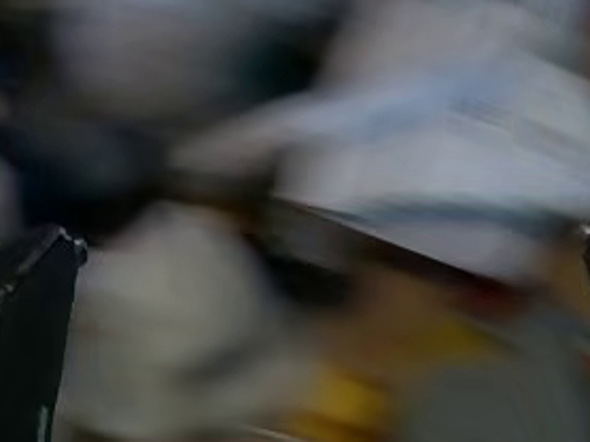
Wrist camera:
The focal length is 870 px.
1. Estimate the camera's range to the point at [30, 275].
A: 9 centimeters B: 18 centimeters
A: 9 centimeters
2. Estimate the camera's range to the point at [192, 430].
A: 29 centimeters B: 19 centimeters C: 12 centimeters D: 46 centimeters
B: 19 centimeters
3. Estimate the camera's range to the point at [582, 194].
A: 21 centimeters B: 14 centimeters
A: 21 centimeters
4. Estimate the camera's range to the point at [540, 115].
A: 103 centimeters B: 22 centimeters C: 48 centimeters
B: 22 centimeters
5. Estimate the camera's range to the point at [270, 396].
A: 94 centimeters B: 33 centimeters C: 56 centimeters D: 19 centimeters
D: 19 centimeters
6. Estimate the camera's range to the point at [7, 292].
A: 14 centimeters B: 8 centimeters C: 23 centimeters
B: 8 centimeters
